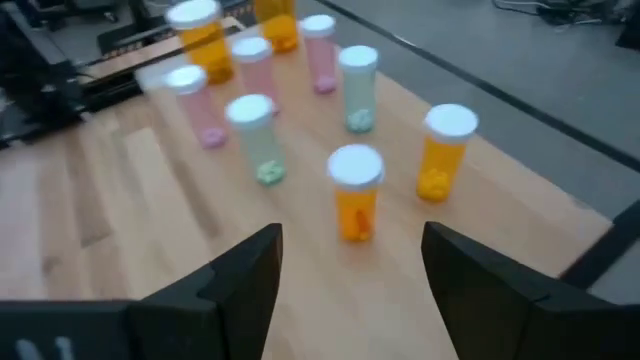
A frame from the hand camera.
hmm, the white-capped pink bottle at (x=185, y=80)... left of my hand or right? left
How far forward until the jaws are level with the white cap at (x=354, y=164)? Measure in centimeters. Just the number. 5.5
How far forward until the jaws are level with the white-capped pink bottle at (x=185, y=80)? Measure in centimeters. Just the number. 13.3
